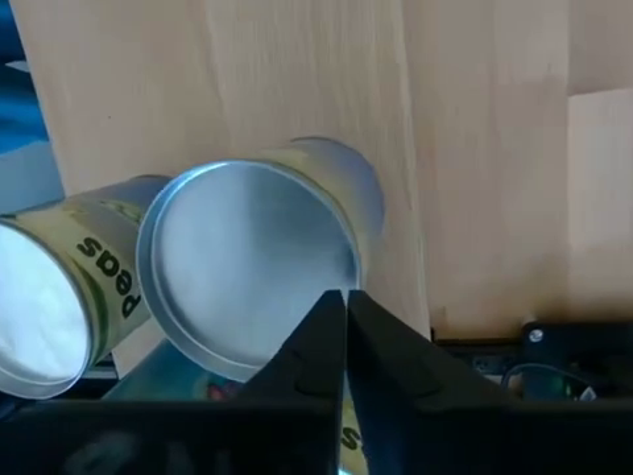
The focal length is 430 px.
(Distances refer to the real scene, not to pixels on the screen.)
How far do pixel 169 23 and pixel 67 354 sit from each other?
152mm

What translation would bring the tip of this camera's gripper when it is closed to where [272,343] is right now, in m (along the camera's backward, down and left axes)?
(-0.027, 0.015, 0.023)

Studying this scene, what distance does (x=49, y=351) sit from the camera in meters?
0.155

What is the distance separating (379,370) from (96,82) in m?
0.215

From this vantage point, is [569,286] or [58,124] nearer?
[58,124]

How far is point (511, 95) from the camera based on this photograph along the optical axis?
0.311 metres

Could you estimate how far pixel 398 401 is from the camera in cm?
6.6

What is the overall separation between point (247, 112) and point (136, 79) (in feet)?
0.198

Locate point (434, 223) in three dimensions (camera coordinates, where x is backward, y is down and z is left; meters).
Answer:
(-0.351, -0.011, -0.095)

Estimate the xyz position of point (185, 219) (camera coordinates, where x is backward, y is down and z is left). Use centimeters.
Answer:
(-13.3, -0.6, 4.0)

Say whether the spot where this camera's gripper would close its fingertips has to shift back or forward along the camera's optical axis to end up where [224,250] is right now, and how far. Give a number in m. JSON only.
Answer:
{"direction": "forward", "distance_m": 0.024}

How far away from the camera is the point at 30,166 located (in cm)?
143.5

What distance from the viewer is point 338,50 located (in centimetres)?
18.8

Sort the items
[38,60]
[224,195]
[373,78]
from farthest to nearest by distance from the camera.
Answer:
[38,60]
[373,78]
[224,195]

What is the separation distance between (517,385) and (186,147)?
307 mm

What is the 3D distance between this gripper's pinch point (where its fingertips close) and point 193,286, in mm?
57

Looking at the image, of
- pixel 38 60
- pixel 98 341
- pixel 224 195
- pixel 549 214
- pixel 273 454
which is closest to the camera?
pixel 273 454

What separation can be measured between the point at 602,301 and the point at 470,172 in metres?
0.146

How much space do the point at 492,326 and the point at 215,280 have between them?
299 millimetres

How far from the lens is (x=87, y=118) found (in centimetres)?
22.5

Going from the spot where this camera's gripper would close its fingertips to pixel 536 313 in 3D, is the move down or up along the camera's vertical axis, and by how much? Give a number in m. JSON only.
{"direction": "down", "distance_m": 0.044}

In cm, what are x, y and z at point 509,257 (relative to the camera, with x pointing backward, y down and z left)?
(-34.7, 1.6, -15.4)

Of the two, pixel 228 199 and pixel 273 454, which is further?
pixel 228 199

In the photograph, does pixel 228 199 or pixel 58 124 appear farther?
pixel 58 124

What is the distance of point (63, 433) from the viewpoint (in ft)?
0.115

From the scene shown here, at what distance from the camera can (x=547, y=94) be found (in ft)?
1.004

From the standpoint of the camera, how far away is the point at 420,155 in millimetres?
338
